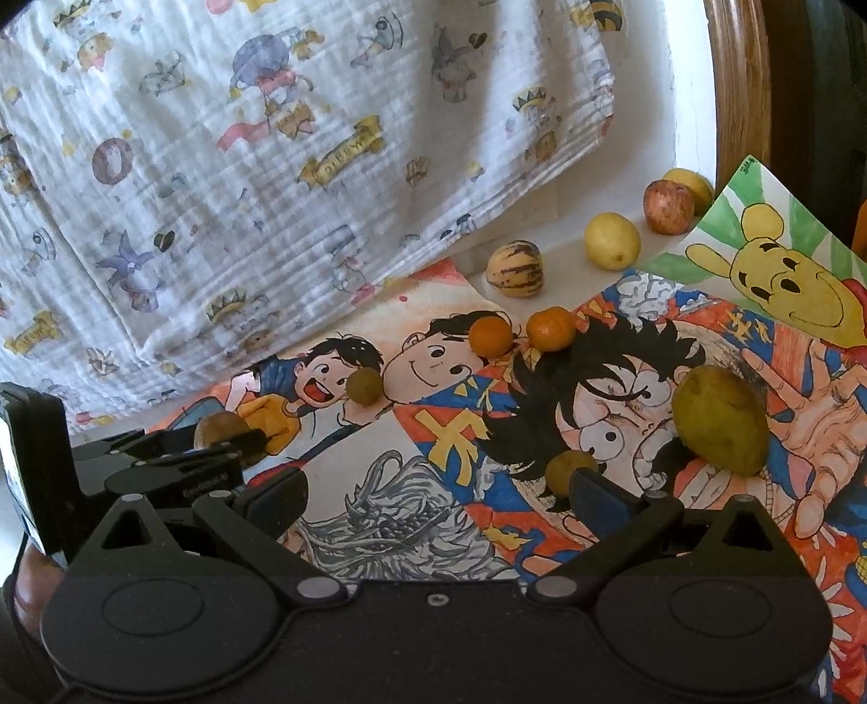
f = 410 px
The estimated distance from the printed cloth at column 218, row 174 to the small brown fruit at column 670, row 203 is 43.4cm.
The small brown fruit at column 670, row 203 is at a depth of 36.5cm.
A gripper closing on the striped melon needs an opening of about 4.9cm.
The printed cloth at column 218, row 174 sits 22.9cm from the camera.
